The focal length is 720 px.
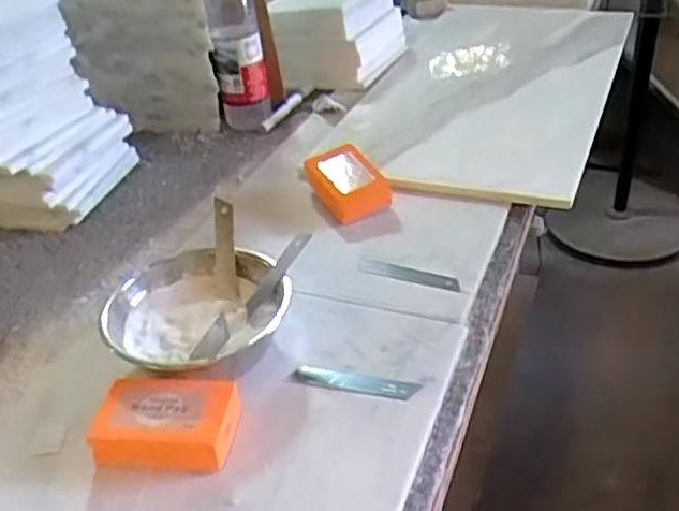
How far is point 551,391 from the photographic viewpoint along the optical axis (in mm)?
1628

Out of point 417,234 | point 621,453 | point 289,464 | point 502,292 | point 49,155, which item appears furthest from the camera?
point 621,453

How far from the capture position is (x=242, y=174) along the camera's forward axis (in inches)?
34.64

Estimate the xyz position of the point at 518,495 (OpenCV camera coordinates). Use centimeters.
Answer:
(33.7, 45.2, 135.3)

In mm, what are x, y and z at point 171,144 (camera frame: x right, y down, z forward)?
(-231, -152, 984)

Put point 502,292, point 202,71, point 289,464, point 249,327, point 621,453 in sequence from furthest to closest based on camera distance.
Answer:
point 621,453
point 202,71
point 502,292
point 249,327
point 289,464

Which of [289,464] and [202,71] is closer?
[289,464]

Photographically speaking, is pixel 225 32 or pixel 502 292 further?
pixel 225 32

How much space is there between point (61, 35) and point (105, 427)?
50.6cm

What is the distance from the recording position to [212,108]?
1013 mm

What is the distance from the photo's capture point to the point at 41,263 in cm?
76.1

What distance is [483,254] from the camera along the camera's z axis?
67.0 centimetres

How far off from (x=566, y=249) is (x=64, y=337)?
5.394ft

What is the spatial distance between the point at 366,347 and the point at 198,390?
0.141 metres

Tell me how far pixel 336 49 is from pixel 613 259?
121.7cm

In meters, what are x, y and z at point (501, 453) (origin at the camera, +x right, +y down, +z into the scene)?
(0.315, 0.385, 1.399)

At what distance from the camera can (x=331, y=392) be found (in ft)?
1.793

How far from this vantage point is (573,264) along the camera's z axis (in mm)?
2000

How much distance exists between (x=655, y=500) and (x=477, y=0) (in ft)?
3.402

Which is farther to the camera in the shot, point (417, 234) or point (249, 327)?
point (417, 234)

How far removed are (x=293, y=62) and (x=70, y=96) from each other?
0.413 m

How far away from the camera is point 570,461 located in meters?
1.418

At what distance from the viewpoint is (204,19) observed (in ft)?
3.045
